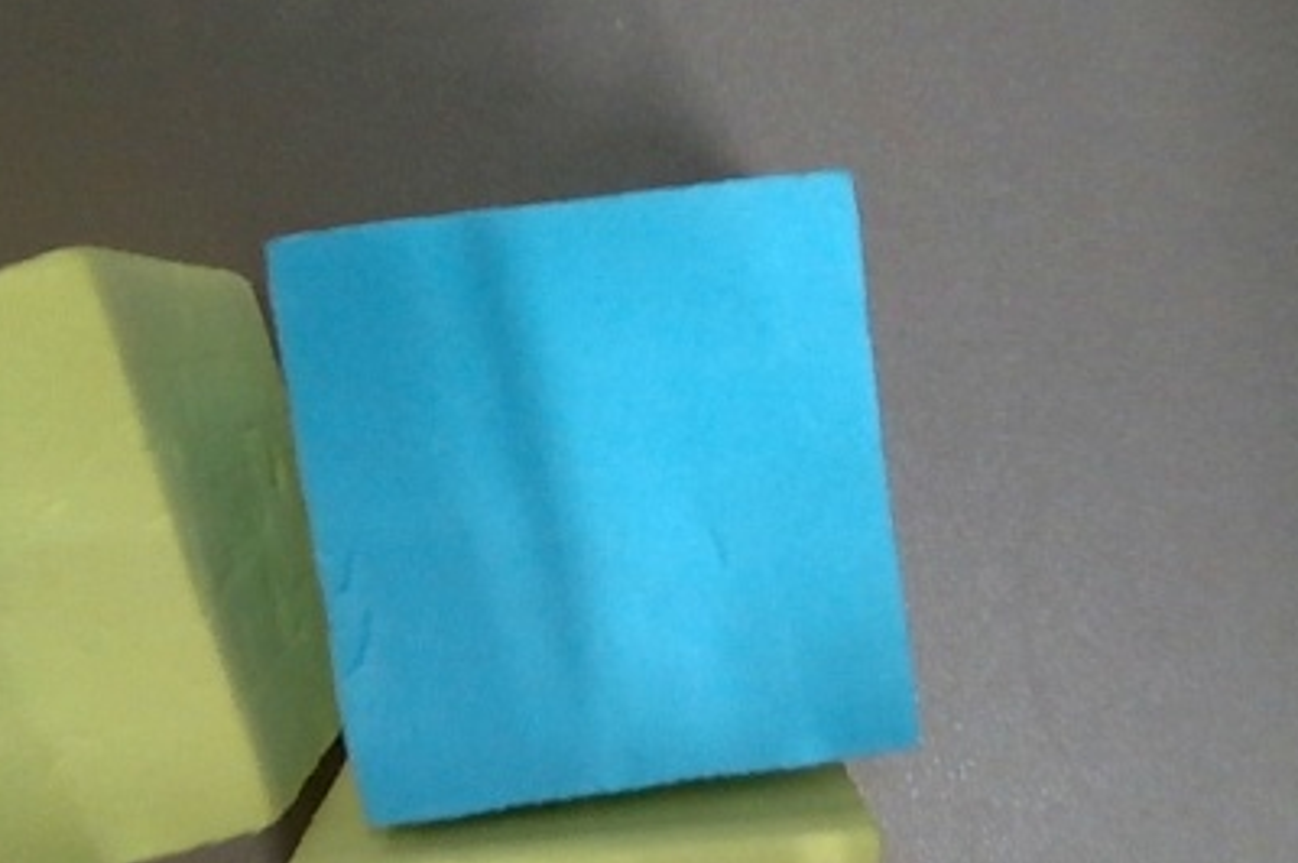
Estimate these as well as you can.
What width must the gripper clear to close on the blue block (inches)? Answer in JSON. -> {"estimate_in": 2.3}
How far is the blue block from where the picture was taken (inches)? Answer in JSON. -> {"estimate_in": 5.0}
